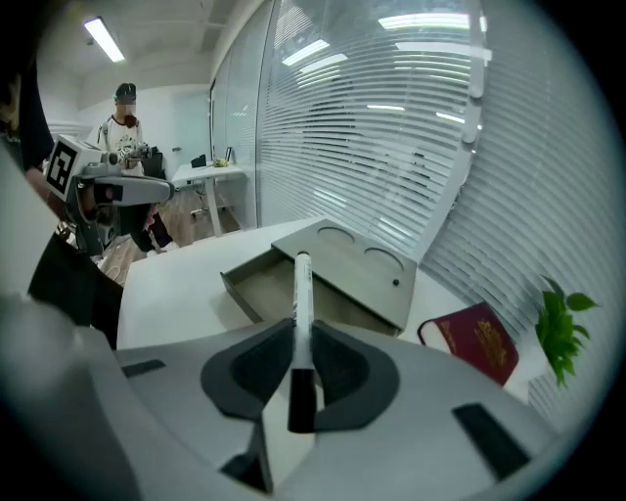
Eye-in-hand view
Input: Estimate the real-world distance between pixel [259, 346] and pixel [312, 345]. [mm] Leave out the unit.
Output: 49
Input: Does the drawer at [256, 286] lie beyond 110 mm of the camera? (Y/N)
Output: Y.
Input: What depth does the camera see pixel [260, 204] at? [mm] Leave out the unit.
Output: 1009
